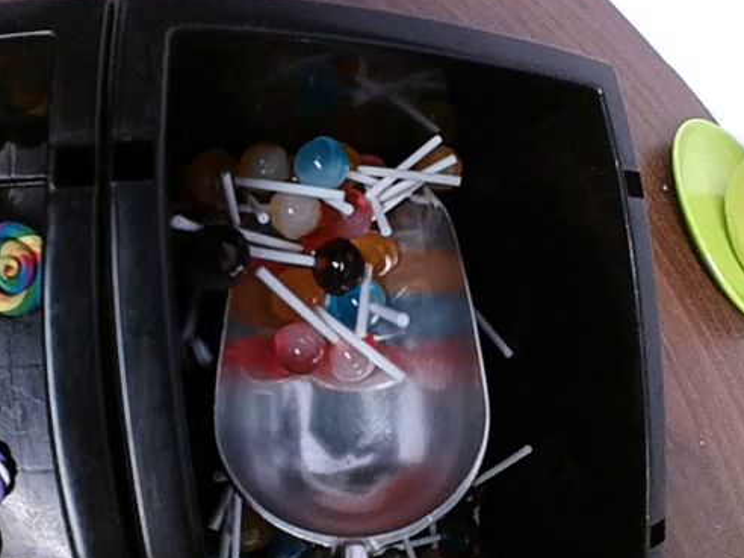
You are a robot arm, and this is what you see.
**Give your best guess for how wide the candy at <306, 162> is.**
1.4 centimetres

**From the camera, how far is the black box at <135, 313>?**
7.2 centimetres

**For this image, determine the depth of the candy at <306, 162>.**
12.8 centimetres

